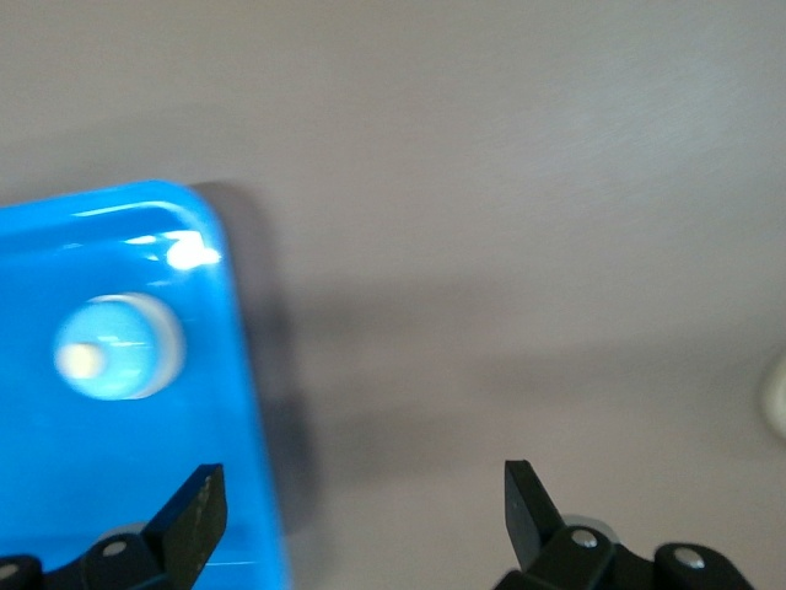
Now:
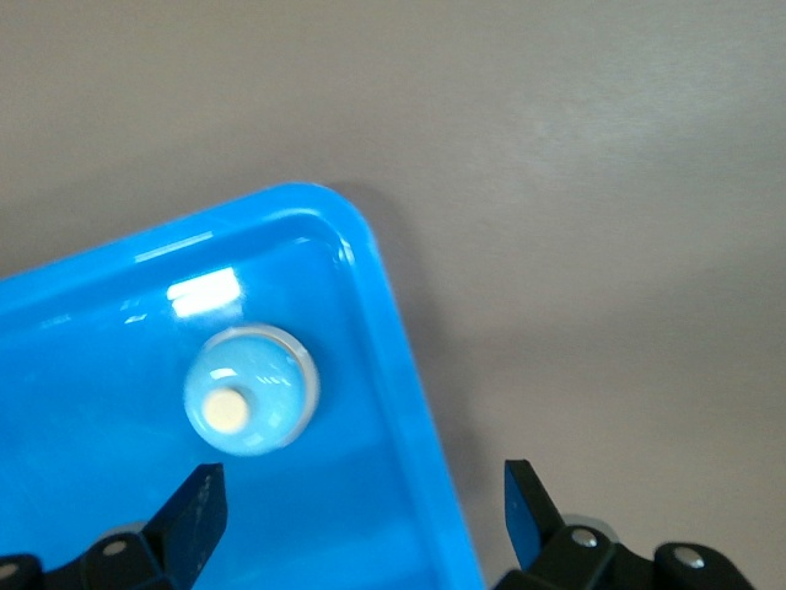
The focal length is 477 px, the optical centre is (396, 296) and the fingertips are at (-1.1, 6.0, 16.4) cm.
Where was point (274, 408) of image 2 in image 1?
[128, 366]
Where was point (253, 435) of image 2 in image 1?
[106, 386]
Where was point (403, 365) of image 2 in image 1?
[238, 349]
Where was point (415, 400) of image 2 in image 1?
[242, 378]
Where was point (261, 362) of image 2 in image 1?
[124, 326]
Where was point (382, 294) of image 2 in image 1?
[221, 284]
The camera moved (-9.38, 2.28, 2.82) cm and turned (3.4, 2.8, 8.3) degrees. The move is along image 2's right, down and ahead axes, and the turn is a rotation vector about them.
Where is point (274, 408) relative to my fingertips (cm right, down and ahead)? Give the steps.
Same point in image 1: (128, 366)
Lens distortion: small
Corrected for the turn = (128, 366) rotated by (-3.4, -2.8, -8.3) degrees = (108, 439)
Disparity in x = 108 - 274 = -166 px
Pixels from centre = 108 - 396 = -288 px
Depth = (focal length * move right - pixels from centre * move ahead) / disparity = (477 * (-9.38) - (-288) * 2.82) / (-166) = (-4474.26 - (-812.16)) / (-166) = -3662.1 / (-166) = 22.1 cm
Right of the camera = (x - centre x) * depth / focal length = (274 - 396) * 22.1 / 477 = -5.7 cm
Down from the camera = (y - centre y) * depth / focal length = (408 - 296) * 22.1 / 477 = 5.2 cm
Offset = (right, down, depth) - fingertips = (-5.7, 5.2, 22.1) - (-1.1, 6.0, 16.4) = (-4.6, -0.8, 5.7) cm
Is that point where the fingertips would close? no
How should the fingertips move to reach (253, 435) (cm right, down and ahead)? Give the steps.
Same point in image 1: (106, 386)
Lens distortion: small
Corrected for the turn = (106, 386) rotated by (-3.4, -2.8, -8.3) degrees = (87, 464)
Disparity in x = 87 - 253 = -166 px
Pixels from centre = 87 - 396 = -309 px
Depth = (focal length * move right - pixels from centre * move ahead) / disparity = (477 * (-9.38) - (-309) * 2.82) / (-166) = (-4474.26 - (-871.38)) / (-166) = -3602.88 / (-166) = 21.7 cm
Right of the camera = (x - centre x) * depth / focal length = (253 - 396) * 21.7 / 477 = -6.5 cm
Down from the camera = (y - centre y) * depth / focal length = (435 - 296) * 21.7 / 477 = 6.3 cm
Offset = (right, down, depth) - fingertips = (-6.5, 6.3, 21.7) - (-1.1, 6.0, 16.4) = (-5.4, 0.3, 5.3) cm
Is that point where the fingertips would close? no
